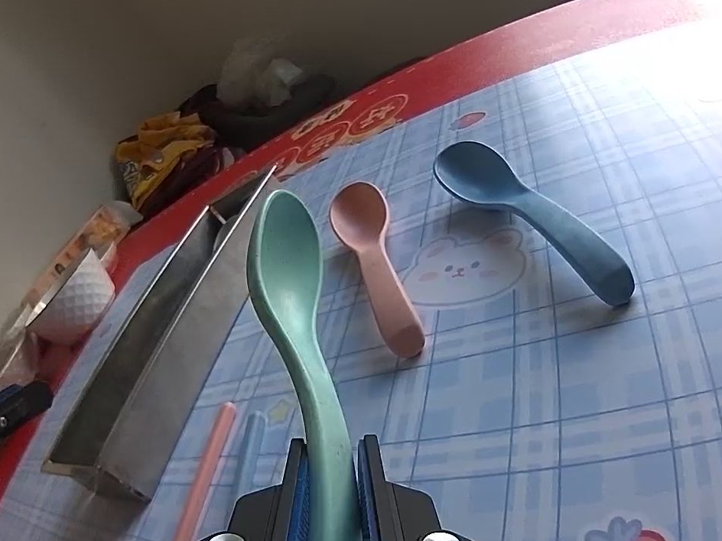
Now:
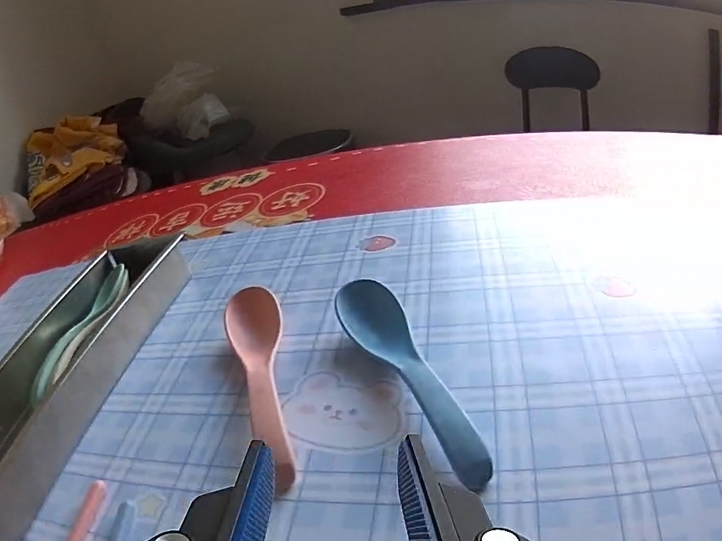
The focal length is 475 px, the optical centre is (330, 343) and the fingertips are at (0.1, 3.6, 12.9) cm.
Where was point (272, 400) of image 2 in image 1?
[391, 279]
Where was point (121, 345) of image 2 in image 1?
[236, 279]
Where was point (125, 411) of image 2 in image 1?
[250, 335]
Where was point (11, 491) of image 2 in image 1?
[141, 436]
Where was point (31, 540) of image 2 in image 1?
[166, 482]
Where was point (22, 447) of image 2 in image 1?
[147, 391]
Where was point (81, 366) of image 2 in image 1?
[195, 302]
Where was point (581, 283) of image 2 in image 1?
[676, 98]
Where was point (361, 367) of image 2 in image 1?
[476, 223]
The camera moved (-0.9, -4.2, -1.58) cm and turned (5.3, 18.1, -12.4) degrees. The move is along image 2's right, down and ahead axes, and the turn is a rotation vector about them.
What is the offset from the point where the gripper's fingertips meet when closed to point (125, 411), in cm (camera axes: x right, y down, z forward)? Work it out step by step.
In image 1: (250, 335)
Lens distortion: too large to triangulate
Estimated depth: about 27.4 cm
Right of the camera: about -12.8 cm
Down from the camera: about 4.2 cm
Offset = (right, down, depth) - fingertips = (-12.8, 4.2, 27.4) - (0.1, 3.6, 12.9) = (-12.9, 0.6, 14.5) cm
If I closed now, would that point be between the fingertips? no
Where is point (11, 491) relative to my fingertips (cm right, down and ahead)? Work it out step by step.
In image 1: (141, 436)
Lens distortion: too large to triangulate
Estimated depth: about 20.4 cm
Right of the camera: about -17.3 cm
Down from the camera: about 8.0 cm
Offset = (right, down, depth) - fingertips = (-17.3, 8.0, 20.4) - (0.1, 3.6, 12.9) = (-17.4, 4.4, 7.5) cm
If I closed now, would that point be between the fingertips? no
